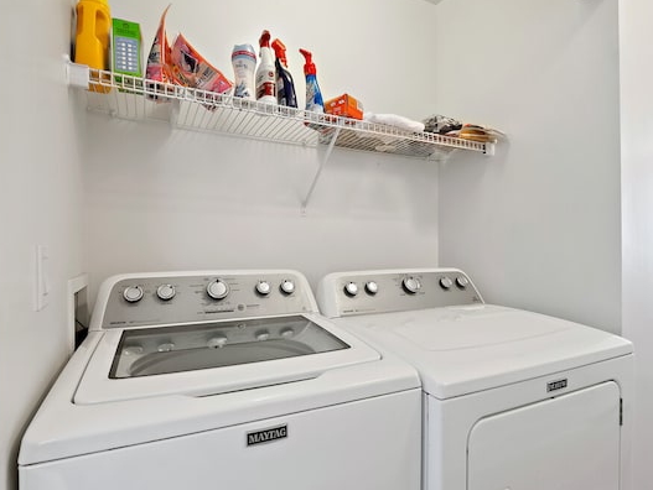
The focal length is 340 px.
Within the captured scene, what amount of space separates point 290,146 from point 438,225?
104 cm

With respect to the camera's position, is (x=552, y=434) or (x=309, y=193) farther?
(x=309, y=193)

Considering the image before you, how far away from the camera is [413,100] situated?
213cm

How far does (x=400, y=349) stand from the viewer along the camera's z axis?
3.21ft

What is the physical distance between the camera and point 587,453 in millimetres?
1031

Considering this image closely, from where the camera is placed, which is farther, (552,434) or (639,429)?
(639,429)

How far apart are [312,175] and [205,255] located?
0.68 meters

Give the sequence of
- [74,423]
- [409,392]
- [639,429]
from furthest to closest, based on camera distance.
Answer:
[639,429] → [409,392] → [74,423]

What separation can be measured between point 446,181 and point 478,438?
1582 mm

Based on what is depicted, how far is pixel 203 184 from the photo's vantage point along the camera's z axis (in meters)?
1.56

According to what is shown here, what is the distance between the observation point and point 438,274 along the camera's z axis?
5.81 ft

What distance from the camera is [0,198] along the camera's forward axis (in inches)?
19.9

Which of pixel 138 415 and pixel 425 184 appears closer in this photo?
pixel 138 415

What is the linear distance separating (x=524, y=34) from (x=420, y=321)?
148cm

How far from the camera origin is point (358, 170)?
1.93 m

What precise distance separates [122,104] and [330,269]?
1.15 meters

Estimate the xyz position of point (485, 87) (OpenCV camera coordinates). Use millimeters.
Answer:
(851, -840, 1883)

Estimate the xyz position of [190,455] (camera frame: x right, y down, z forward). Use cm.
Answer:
(-25, 39, 61)

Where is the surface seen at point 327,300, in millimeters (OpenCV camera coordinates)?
(6, 240, 1456)

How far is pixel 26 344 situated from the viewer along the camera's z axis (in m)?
0.61

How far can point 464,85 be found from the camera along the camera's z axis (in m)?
2.02

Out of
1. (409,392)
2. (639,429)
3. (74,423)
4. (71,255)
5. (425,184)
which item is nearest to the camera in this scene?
(74,423)

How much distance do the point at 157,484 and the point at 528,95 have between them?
2.00 metres
